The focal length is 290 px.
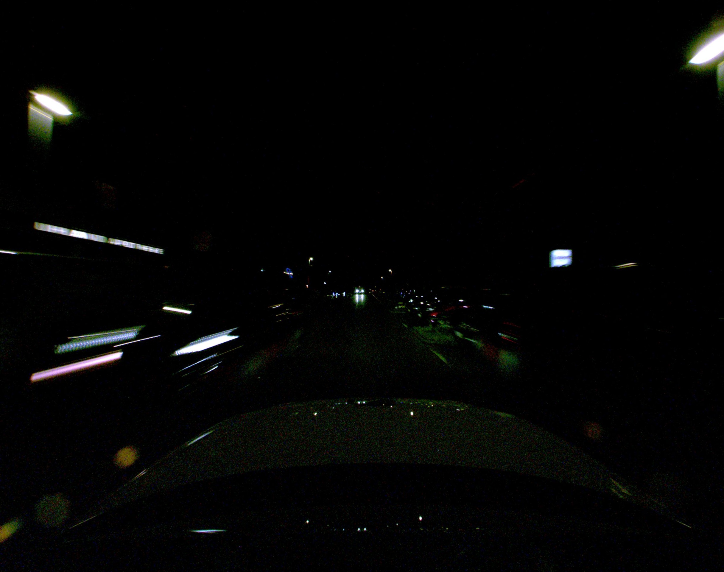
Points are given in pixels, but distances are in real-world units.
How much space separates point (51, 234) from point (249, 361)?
1315 centimetres

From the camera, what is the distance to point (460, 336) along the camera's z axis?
6711mm

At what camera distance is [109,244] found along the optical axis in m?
13.7

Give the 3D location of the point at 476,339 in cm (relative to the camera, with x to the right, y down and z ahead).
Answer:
(207, 95, 514)

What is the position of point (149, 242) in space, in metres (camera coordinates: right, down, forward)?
(-11.60, -2.32, 16.12)

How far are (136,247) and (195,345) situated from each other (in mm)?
15467

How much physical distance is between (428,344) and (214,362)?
571 centimetres

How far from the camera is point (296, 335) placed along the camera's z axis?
612 cm

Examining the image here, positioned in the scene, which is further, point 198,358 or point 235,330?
point 235,330

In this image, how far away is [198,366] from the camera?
3351 mm

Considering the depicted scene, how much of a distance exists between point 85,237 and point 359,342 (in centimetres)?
1288

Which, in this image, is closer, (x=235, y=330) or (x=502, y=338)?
(x=502, y=338)

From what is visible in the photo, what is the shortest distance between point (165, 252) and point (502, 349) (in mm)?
19489

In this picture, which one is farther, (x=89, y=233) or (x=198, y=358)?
(x=89, y=233)

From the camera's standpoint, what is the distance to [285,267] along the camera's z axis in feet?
112

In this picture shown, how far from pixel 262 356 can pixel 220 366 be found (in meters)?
0.66

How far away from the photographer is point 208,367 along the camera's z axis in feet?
11.3

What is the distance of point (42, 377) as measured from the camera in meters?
3.46

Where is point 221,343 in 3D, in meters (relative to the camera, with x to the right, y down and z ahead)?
(-1.69, 0.70, 3.55)

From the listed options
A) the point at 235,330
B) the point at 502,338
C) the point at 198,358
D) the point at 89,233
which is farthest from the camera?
the point at 89,233

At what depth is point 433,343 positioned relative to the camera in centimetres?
794

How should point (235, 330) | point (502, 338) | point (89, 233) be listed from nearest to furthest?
point (502, 338)
point (235, 330)
point (89, 233)

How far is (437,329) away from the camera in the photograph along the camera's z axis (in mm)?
9773
